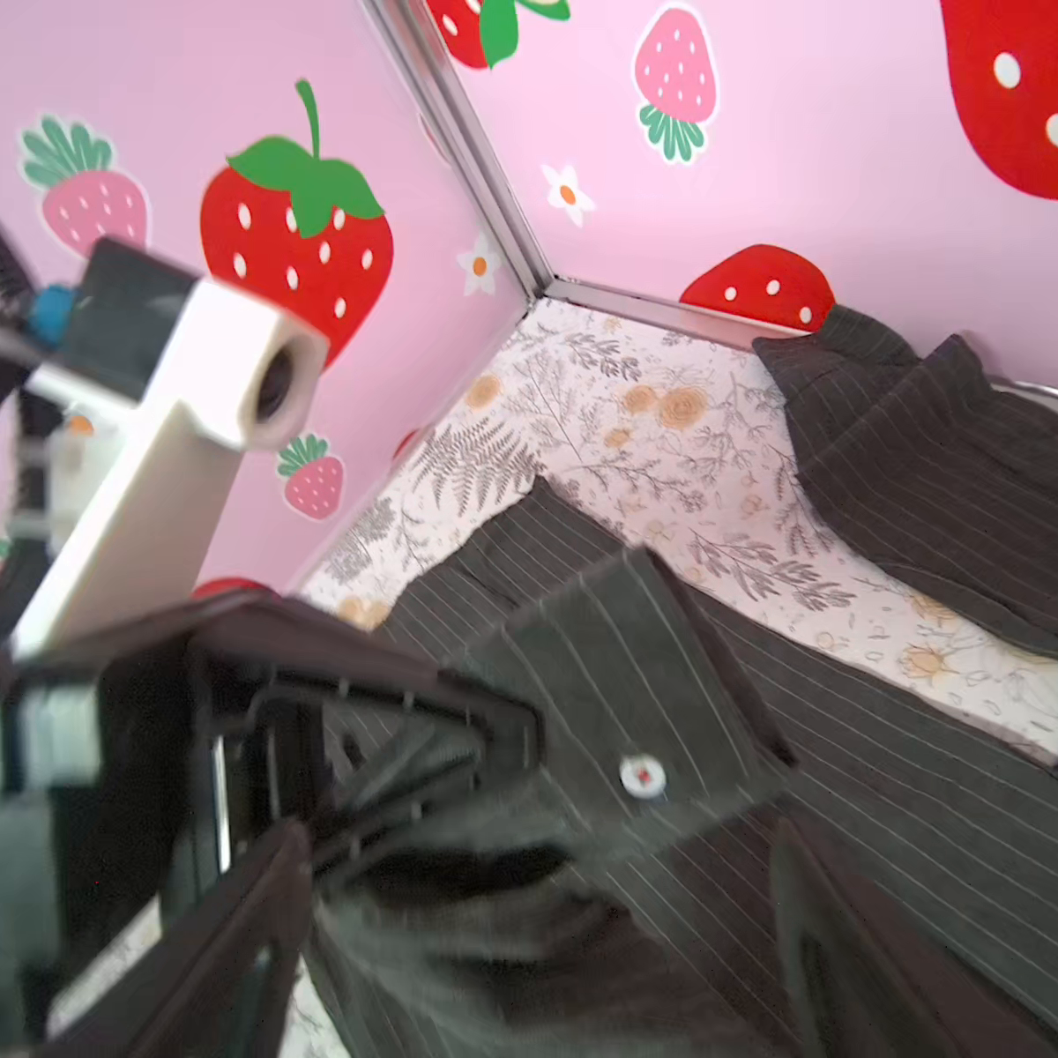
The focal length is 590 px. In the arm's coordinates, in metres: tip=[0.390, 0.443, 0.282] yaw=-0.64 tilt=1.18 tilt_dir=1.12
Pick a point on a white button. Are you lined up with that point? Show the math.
White button: at (641, 769)
Going straight down, the gripper lands at: (761, 959)
Error right in the picture ≈ 0.006 m, after correcting for the viewing angle (in raw pixels, the point is left of the landing spot)
Error up in the picture ≈ 0.024 m
Picture right, in the arm's axes = (cos(yaw), sin(yaw)) = (cos(-0.64), sin(-0.64)) = (0.802, -0.597)
Picture up, in the arm's axes = (-sin(yaw), cos(yaw)) = (0.597, 0.802)
Move = error right · picture right + error up · picture up = 0.006 · (0.802, -0.597) + 0.024 · (0.597, 0.802) = (0.019, 0.016) m
New position = tip + move = (0.390, 0.443) + (0.019, 0.016) = (0.409, 0.459) m
Length of the move = √(0.019² + 0.016²) = 0.025 m
Lined up (within 0.02 m)? 0.025 ≥ 0.02, so no
